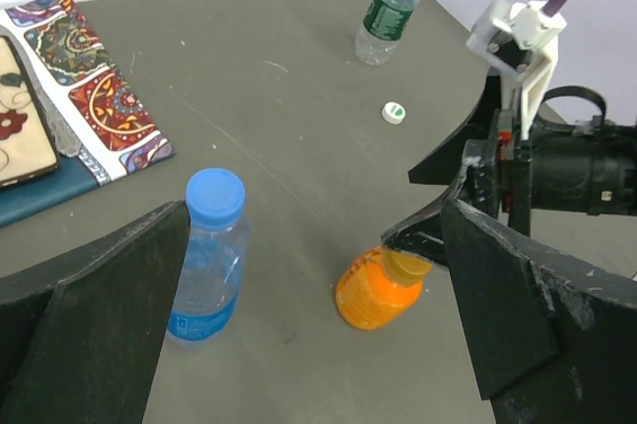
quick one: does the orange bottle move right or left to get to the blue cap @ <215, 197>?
left
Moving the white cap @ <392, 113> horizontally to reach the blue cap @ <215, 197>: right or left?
left
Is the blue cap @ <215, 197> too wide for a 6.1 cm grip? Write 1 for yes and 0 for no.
0
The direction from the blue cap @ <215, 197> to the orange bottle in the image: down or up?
down
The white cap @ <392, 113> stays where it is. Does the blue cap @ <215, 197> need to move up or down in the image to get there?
up
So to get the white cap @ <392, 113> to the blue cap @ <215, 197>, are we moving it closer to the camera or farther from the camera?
closer
